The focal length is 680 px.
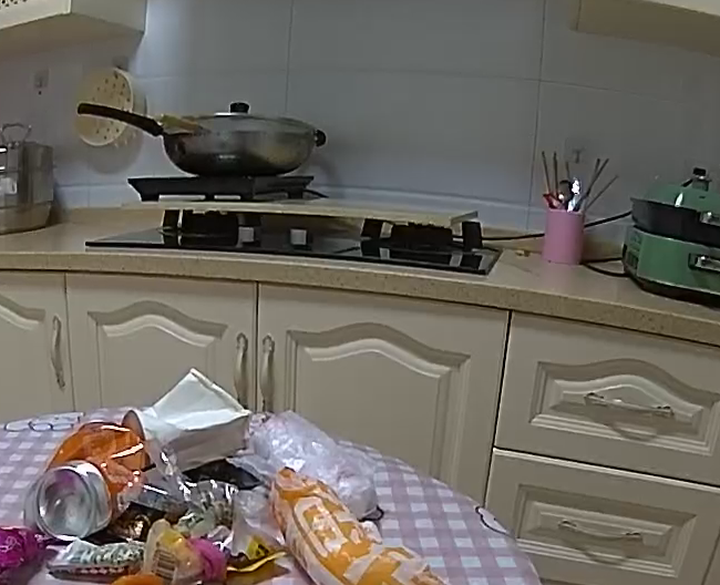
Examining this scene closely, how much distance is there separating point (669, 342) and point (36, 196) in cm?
154.9

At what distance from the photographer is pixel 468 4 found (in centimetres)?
149.7

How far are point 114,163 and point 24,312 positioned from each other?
665 millimetres

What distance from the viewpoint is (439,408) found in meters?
1.064

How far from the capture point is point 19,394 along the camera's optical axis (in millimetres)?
1294

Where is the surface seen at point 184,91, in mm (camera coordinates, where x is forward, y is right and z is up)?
(1707, -448, 545)

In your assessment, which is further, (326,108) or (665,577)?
(326,108)

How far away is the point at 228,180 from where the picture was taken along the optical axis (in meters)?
1.266

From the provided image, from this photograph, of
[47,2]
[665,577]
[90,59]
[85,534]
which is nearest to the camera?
[85,534]

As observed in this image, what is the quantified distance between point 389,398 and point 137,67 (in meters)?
1.218

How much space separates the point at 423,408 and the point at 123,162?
1170mm

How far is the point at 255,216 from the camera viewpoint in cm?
125.2

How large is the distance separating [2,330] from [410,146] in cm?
98.2

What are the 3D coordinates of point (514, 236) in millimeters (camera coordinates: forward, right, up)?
(1504, 341, 133)

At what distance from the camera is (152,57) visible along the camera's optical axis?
171.8 centimetres

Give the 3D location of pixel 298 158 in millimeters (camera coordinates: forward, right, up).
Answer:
(1405, -125, 282)

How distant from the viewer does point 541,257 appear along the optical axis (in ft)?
4.628

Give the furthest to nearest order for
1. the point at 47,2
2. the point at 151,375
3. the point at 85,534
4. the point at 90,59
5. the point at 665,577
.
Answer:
1. the point at 90,59
2. the point at 47,2
3. the point at 151,375
4. the point at 665,577
5. the point at 85,534

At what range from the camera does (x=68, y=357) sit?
1.245m

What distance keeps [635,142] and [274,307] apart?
0.902m

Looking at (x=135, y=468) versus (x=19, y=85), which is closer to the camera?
(x=135, y=468)

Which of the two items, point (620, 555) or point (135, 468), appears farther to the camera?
point (620, 555)

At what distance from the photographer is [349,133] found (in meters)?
1.612
